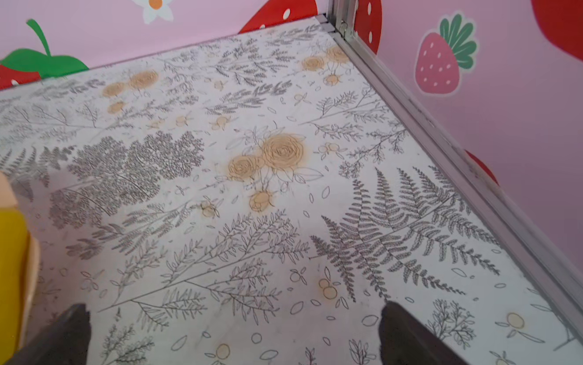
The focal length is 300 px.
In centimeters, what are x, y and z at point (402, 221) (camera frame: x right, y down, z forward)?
(8.0, 2.6, 24.8)

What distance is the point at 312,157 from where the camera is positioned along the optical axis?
28.2cm

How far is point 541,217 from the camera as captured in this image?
27.9 cm

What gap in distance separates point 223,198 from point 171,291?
8.1cm

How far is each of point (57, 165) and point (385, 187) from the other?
0.32m

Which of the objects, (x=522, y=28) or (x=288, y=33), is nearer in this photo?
(x=522, y=28)

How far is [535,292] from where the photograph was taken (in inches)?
8.79

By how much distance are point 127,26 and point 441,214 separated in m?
0.44

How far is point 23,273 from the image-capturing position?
15.1 cm

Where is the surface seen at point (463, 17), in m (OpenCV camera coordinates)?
(0.154, -0.142, 0.293)

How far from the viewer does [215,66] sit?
0.37 metres

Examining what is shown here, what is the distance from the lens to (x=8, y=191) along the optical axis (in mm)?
179

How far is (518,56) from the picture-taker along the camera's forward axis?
26.1cm

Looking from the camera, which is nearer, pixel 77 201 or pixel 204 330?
pixel 204 330

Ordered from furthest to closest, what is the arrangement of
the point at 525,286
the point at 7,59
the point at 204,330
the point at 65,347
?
the point at 7,59, the point at 525,286, the point at 204,330, the point at 65,347

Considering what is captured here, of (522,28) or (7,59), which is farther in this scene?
(7,59)

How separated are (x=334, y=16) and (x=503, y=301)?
376 mm

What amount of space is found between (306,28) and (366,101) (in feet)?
0.53

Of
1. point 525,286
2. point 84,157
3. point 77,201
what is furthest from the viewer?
point 84,157

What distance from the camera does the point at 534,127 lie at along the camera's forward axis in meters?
0.27

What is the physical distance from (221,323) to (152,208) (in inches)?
4.33

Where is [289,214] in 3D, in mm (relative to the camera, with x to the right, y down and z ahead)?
(-4, 24, 248)

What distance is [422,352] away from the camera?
85mm
